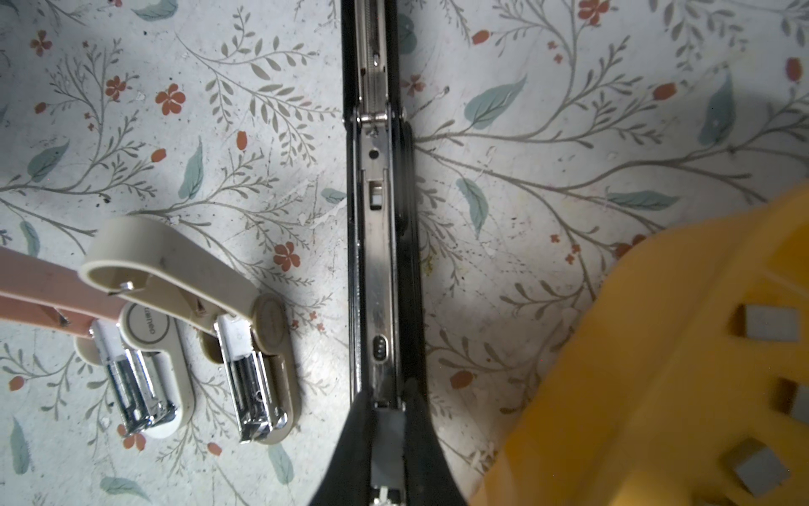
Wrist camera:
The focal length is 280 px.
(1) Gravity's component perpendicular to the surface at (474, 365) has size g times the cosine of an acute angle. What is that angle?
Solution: 0 deg
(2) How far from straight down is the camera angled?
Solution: 4 deg
